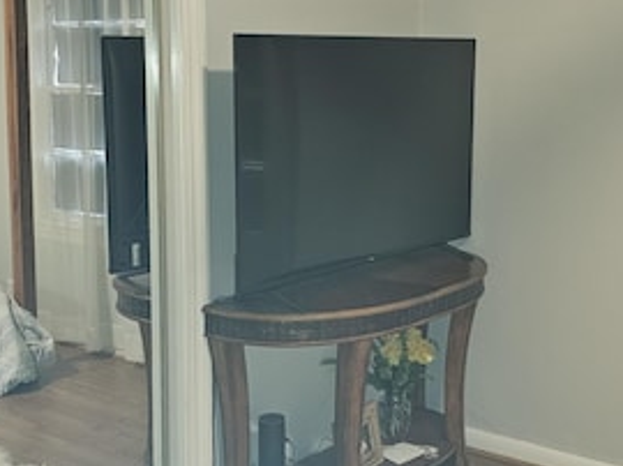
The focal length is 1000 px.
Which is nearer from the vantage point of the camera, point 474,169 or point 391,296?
point 391,296

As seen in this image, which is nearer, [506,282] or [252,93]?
[252,93]

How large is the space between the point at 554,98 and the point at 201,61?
139 centimetres

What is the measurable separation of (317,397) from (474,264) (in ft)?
2.45

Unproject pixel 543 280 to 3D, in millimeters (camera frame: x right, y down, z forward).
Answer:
(863, 175, 3731)

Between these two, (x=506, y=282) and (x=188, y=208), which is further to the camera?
(x=506, y=282)

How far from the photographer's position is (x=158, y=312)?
3003 mm

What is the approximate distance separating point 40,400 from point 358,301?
37.7 inches

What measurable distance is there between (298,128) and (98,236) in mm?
665

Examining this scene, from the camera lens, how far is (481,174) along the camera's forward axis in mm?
3825

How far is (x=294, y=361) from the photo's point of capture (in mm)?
3503

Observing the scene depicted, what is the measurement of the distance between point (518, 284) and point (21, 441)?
1.94 m

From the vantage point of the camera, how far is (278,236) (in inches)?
116

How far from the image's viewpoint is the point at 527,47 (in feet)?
12.0

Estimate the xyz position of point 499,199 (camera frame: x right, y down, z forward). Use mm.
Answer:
(713, -128, 3796)

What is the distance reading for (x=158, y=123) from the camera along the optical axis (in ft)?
9.49

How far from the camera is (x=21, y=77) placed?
2.61 metres

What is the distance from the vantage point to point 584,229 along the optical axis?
11.8 ft

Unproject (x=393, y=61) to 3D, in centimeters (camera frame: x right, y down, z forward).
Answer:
(27, -56, 324)

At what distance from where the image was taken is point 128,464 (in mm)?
3086

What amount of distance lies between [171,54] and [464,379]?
1.73 m
